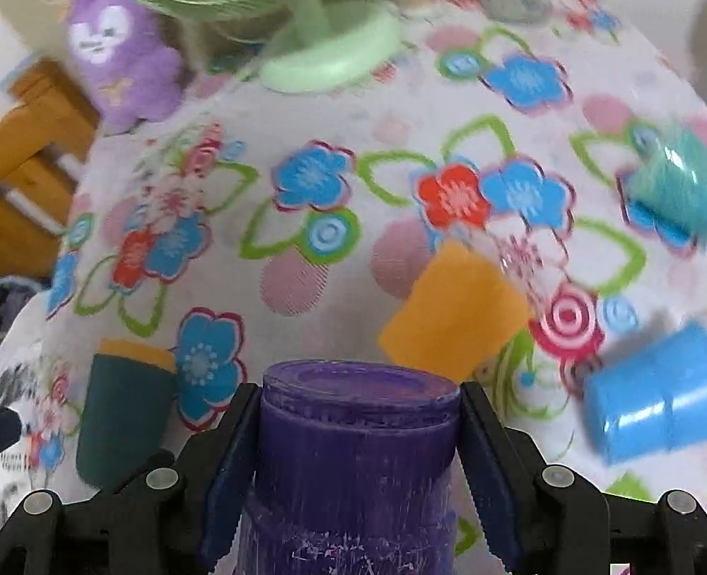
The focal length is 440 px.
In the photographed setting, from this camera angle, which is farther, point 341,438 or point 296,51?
point 296,51

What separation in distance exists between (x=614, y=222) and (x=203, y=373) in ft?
1.07

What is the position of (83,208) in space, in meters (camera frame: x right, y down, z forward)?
(-0.334, -0.096, 0.458)

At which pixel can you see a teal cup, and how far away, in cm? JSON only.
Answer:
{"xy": [683, 192], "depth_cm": 22.2}

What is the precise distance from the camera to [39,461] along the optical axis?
31.8 centimetres

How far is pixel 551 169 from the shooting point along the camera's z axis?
309 millimetres

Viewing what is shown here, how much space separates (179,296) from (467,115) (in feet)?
0.97

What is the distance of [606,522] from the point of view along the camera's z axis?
59mm

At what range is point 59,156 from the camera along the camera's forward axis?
0.61 m

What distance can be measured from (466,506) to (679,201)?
239 millimetres

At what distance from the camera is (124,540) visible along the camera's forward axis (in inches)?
2.23

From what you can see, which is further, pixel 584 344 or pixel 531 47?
pixel 531 47

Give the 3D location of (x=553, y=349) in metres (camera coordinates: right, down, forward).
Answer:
(0.126, 0.040, 0.253)

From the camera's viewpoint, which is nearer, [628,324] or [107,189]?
[628,324]

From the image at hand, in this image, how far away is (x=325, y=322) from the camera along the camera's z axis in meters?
0.30

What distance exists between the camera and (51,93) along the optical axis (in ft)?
1.50

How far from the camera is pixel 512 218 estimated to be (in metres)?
0.30

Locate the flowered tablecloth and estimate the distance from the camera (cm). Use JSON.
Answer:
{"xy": [362, 238], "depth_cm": 32.7}

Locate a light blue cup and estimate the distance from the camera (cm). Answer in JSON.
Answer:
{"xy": [655, 393], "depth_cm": 17.1}

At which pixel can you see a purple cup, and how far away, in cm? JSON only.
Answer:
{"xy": [352, 514], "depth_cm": 8.4}

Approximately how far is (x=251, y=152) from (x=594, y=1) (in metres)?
0.46
